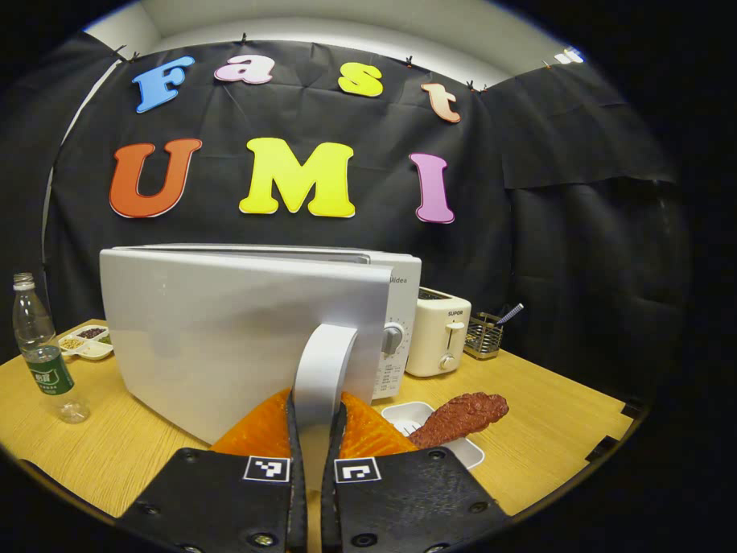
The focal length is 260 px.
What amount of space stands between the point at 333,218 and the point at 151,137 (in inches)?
26.06

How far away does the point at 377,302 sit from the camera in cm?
13.2

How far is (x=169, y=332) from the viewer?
145 mm

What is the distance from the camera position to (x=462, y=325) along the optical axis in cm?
41.4

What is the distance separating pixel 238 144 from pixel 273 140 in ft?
0.35

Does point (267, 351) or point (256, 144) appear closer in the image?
point (267, 351)

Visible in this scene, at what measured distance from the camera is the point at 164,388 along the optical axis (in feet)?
0.53

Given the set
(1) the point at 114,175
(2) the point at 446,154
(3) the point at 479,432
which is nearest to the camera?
(3) the point at 479,432

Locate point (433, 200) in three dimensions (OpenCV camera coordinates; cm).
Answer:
(22.3, -28.0, 80.3)

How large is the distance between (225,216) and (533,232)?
1.03m

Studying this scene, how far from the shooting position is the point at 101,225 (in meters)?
0.41

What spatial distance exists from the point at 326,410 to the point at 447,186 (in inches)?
34.81

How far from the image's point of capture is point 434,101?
0.82 m

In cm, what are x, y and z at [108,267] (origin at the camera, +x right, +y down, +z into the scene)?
(-25.1, -1.1, 15.5)

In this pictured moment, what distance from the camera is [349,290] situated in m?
0.13

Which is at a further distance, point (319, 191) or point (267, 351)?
point (319, 191)

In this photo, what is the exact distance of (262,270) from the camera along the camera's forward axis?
130 millimetres

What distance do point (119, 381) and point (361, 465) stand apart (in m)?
0.42

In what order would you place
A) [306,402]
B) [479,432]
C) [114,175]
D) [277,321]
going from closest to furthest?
[306,402]
[277,321]
[479,432]
[114,175]

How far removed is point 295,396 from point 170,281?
123 millimetres

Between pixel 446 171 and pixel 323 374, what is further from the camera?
pixel 446 171

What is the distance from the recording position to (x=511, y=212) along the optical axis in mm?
892

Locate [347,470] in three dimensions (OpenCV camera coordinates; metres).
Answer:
(-0.002, 0.069, 0.059)
